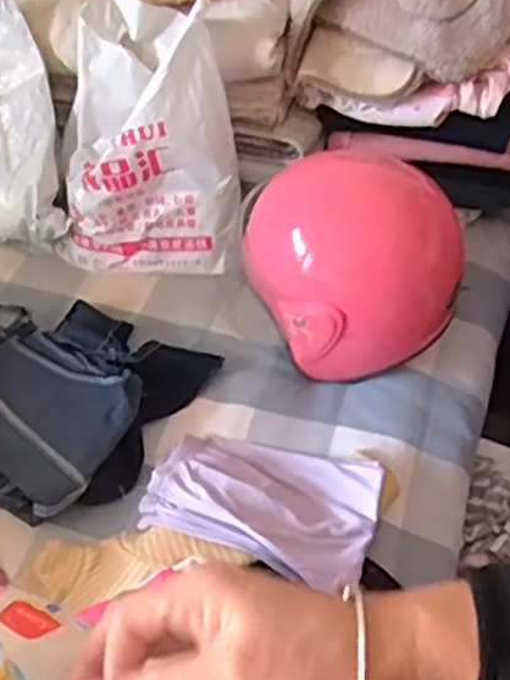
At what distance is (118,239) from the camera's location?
1.09 metres

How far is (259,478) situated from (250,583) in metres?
0.53

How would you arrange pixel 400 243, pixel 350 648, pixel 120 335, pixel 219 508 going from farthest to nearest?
pixel 120 335 → pixel 400 243 → pixel 219 508 → pixel 350 648

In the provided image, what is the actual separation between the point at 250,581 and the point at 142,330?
0.73 meters

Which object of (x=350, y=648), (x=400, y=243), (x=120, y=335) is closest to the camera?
(x=350, y=648)

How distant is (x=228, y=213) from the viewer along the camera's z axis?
1066mm

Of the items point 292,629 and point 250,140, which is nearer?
point 292,629

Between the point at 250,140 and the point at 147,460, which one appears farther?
the point at 250,140

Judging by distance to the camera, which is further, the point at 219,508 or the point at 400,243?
the point at 400,243

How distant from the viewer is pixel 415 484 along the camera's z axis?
908mm

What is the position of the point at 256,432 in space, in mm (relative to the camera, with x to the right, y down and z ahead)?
(2, 109, 946)

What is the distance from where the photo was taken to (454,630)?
13.11 inches

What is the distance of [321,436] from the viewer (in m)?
0.94

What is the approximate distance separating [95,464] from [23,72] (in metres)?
0.55

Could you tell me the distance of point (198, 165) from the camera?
1.03 m

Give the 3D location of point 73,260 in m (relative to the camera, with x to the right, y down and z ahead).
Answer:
(-0.260, -0.115, 1.134)

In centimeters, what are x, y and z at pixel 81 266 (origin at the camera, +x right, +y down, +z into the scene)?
(-24.9, -10.6, 113.3)

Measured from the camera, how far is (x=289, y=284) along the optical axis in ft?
3.01

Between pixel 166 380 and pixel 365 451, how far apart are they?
0.25m

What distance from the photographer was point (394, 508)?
34.53 inches

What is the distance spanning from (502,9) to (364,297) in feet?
1.58

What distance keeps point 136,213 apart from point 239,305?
0.19 metres

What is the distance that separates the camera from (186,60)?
955 mm
